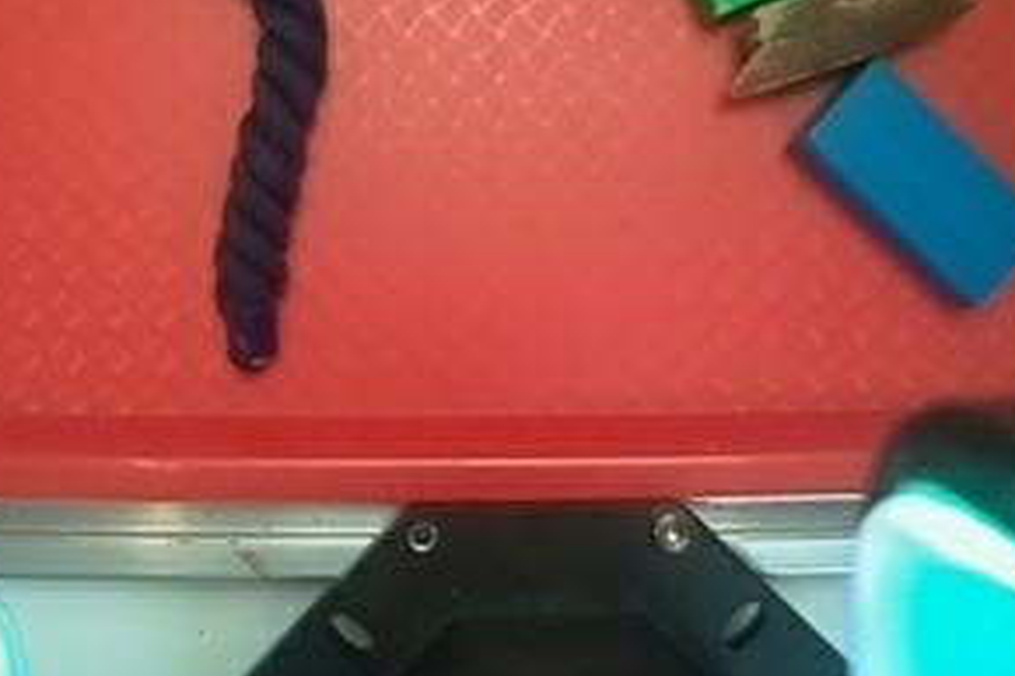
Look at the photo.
how wide would u say the blue block is
Answer in cm. Round it. It measures about 3 centimeters.
What's the overall length of the blue block in cm? Round it. Estimated 6 centimeters.
Find the real distance, not the image one, between the chip near (845, 22) and the blue block near (918, 183). Answer in cm. Round it. It's about 4 centimeters.
